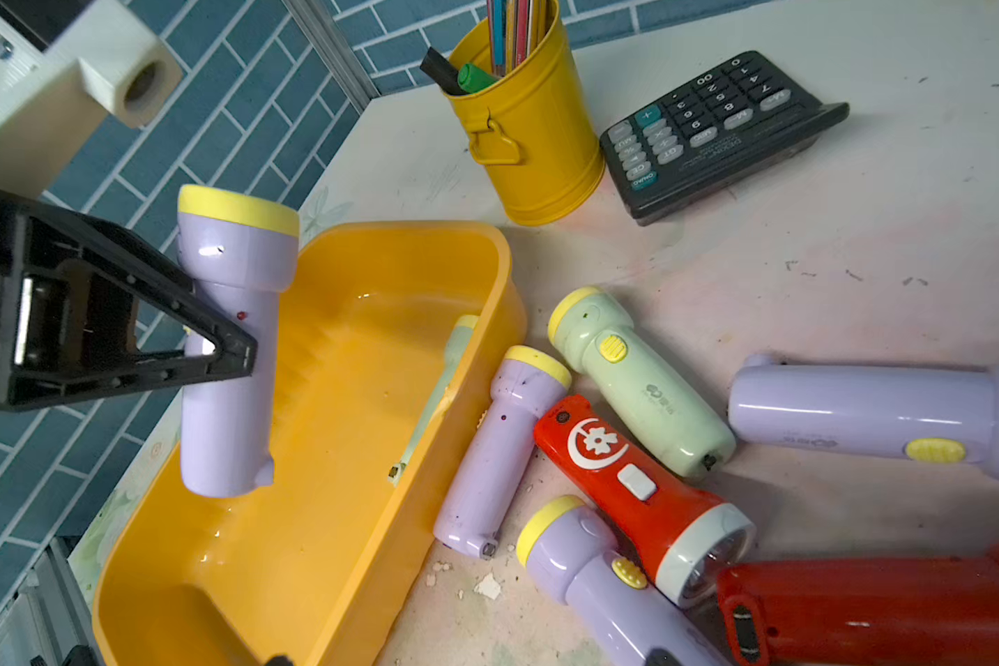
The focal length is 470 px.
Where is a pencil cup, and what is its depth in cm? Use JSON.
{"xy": [525, 118], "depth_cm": 32.7}
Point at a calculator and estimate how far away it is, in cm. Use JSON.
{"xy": [739, 118], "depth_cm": 31.3}
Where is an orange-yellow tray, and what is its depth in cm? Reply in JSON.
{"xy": [284, 569], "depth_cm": 36.7}
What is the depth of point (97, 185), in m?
0.544
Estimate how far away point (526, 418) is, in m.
0.283
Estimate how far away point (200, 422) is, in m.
0.202
